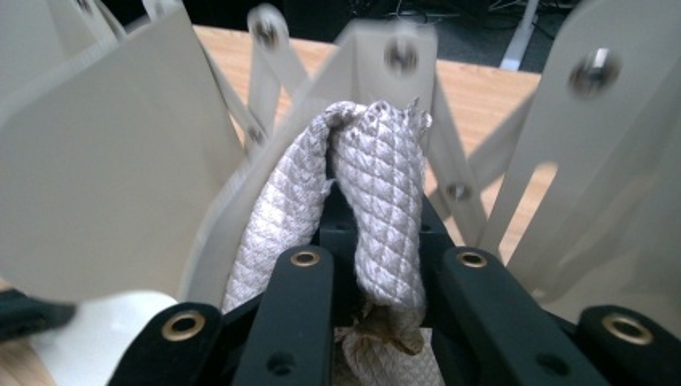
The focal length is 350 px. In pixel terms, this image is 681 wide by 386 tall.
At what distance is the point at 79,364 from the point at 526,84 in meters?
0.394

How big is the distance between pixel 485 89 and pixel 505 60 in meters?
1.219

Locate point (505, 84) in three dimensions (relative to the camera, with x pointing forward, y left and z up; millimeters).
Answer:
(317, -152, 100)

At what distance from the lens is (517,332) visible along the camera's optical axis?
0.176ft

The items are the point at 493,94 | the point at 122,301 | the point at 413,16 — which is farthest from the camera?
the point at 413,16

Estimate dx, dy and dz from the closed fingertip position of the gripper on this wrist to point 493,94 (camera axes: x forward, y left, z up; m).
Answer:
(0.198, -0.129, 0.098)

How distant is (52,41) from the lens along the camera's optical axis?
0.531ft

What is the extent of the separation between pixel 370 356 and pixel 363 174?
47mm

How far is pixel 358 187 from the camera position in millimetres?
83

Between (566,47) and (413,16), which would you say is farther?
(413,16)

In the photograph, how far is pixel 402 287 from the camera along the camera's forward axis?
7.5 centimetres

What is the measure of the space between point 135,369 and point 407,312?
0.053m

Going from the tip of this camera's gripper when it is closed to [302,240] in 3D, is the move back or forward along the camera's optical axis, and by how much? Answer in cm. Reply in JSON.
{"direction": "back", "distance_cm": 2.2}

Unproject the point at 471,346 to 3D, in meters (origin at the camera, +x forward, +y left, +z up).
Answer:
(0.064, -0.025, -0.028)

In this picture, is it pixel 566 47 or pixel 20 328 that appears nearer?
pixel 566 47

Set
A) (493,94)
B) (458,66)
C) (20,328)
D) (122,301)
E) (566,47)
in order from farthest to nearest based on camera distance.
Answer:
(458,66), (493,94), (122,301), (20,328), (566,47)

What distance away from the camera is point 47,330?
207mm

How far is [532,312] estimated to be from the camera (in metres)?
0.058

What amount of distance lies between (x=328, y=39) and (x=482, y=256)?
5.071ft

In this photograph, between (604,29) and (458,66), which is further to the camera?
(458,66)

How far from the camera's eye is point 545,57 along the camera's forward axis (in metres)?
1.354

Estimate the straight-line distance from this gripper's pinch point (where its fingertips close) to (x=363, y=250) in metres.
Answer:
0.033

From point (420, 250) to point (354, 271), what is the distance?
0.016 meters

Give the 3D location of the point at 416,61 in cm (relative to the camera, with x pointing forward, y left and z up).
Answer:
(11.5, -2.6, 4.4)

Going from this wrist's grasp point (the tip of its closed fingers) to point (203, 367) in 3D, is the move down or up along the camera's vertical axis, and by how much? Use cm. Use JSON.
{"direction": "down", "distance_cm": 1.8}

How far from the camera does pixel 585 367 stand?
4.7 centimetres

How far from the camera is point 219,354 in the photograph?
5.9 centimetres
